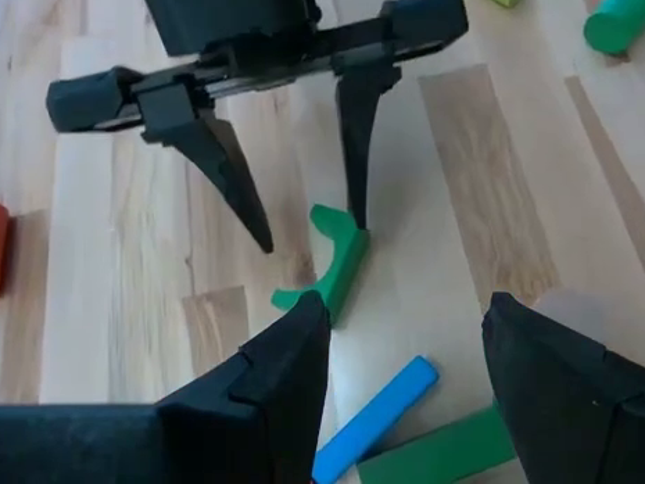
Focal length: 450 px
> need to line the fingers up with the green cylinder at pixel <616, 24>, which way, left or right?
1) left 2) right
2
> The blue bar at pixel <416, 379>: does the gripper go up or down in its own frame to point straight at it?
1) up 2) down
2
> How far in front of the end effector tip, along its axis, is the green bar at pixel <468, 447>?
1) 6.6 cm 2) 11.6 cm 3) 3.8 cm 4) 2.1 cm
1
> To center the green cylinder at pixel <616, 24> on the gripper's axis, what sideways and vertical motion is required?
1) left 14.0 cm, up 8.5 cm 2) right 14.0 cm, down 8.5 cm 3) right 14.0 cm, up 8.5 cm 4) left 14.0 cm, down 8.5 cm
3
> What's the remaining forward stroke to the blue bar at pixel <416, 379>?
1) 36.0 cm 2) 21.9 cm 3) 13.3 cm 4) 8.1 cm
4
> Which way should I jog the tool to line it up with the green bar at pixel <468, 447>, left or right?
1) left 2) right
2
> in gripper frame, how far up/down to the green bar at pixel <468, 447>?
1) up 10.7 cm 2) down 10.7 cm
2
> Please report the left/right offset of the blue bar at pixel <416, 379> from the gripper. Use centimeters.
Right 1.5 cm.
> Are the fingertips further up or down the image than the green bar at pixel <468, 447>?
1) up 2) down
1
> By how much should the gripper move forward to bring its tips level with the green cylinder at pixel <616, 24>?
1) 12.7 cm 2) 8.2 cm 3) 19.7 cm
3
